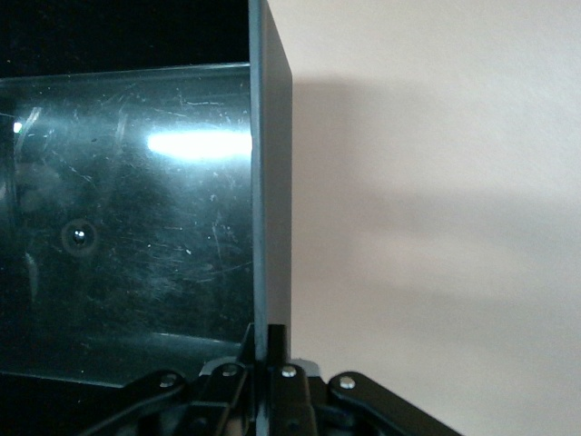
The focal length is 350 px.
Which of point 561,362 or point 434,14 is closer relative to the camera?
point 434,14

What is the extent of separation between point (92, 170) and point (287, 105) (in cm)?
15.8

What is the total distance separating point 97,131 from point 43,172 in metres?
0.055

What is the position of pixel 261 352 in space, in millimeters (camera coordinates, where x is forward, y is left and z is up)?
(129, 11, -49)

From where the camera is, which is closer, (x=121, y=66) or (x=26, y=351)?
(x=121, y=66)

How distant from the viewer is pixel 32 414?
0.233 m

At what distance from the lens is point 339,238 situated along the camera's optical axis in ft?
0.878

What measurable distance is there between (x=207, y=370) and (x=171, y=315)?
0.145 m

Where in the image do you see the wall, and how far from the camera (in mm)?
(270,182), 134 mm

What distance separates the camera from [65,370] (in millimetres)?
272

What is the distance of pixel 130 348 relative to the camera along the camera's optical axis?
0.263 meters

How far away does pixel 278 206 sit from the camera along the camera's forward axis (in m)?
0.155

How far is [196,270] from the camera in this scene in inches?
9.72

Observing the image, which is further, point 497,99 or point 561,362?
point 561,362

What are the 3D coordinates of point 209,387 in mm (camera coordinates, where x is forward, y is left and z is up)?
(108, 26, -52)

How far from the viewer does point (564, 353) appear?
270 millimetres

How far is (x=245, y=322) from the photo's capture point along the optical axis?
248 millimetres

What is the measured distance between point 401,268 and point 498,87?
14.1 centimetres
